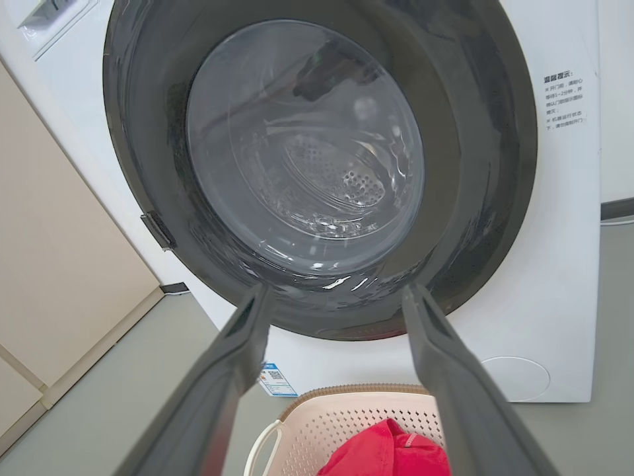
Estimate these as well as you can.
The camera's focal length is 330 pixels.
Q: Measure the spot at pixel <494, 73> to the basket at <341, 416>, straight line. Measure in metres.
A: Approximately 0.477 m
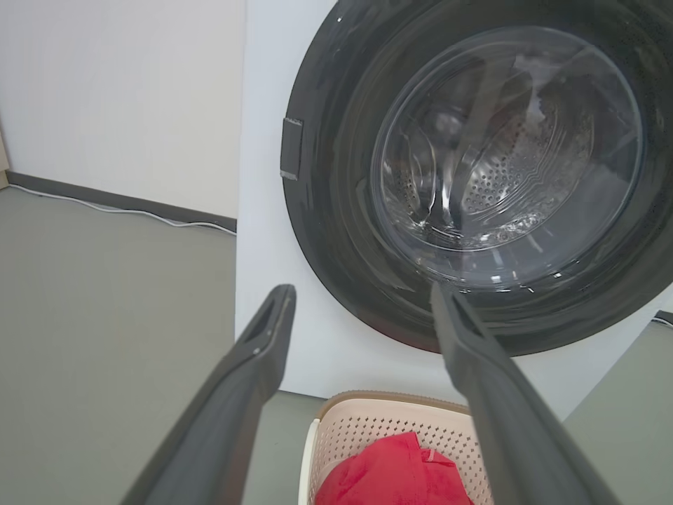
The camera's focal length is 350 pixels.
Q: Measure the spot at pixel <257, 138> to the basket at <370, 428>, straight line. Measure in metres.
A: Approximately 0.417 m
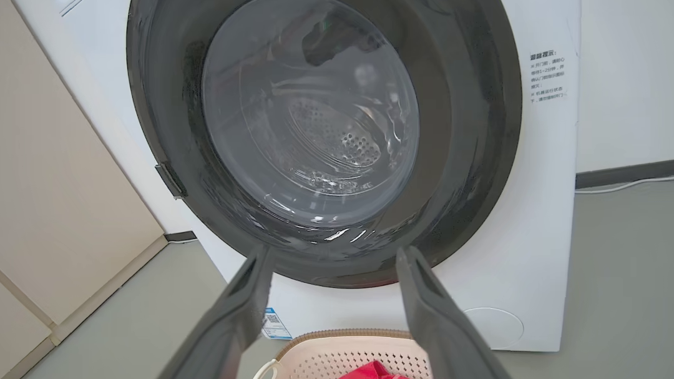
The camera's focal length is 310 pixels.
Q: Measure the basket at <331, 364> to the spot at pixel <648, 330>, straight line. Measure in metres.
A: Approximately 0.501 m
